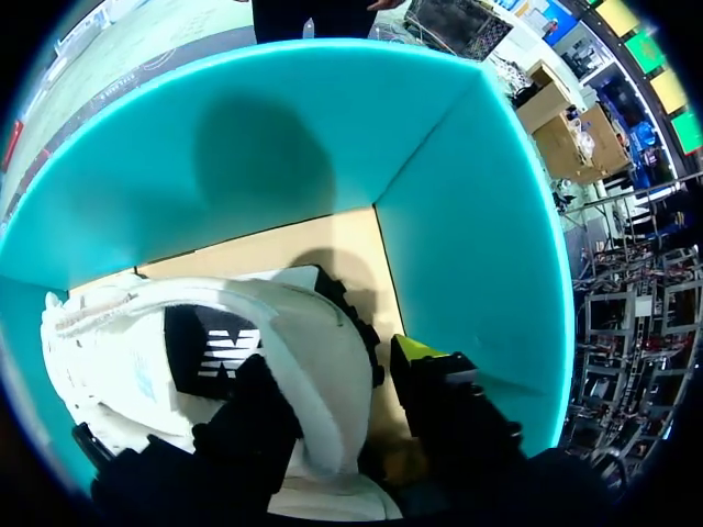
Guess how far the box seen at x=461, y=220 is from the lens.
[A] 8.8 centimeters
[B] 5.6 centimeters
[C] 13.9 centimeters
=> A
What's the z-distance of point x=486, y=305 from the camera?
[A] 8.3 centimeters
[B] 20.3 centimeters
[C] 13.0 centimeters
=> A
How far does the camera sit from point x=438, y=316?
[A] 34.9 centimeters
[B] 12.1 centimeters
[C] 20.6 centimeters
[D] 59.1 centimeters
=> B
